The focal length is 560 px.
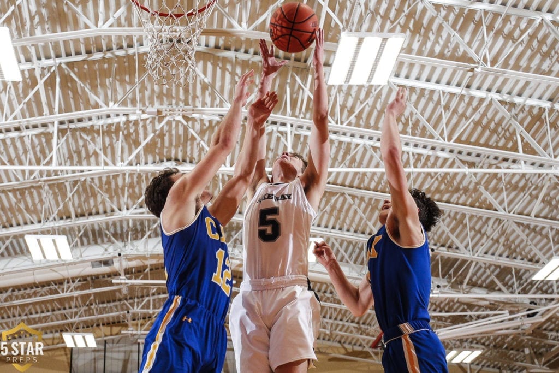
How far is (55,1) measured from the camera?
10.6 metres

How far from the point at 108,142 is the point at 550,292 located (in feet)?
50.4

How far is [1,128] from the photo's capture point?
12.8 metres

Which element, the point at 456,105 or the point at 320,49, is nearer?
the point at 320,49

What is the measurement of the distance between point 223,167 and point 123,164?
2.36 m

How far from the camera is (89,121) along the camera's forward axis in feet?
46.2

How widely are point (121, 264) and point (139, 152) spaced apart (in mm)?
4078

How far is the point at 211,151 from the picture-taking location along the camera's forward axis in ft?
12.5

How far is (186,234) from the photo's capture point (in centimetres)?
361

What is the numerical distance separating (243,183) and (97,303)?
21.7 metres

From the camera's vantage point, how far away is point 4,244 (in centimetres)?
1720

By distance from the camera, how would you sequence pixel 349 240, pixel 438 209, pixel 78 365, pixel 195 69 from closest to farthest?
pixel 438 209
pixel 195 69
pixel 349 240
pixel 78 365

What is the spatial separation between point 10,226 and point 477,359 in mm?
20758

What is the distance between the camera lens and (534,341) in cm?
2364

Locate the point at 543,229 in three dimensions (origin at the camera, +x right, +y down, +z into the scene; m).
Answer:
(7.56, 1.23, 16.09)

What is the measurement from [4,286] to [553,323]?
65.6 ft

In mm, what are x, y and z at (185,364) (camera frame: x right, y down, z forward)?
(-523, 988, 3127)

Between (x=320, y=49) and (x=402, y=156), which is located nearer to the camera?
(x=320, y=49)

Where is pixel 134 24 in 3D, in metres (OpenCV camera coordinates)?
(-2.93, -3.25, 11.34)

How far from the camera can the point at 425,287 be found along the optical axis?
388 centimetres

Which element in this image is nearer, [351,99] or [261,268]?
[261,268]

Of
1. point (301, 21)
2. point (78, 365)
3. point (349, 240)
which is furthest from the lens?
point (78, 365)

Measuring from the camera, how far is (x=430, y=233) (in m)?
17.5
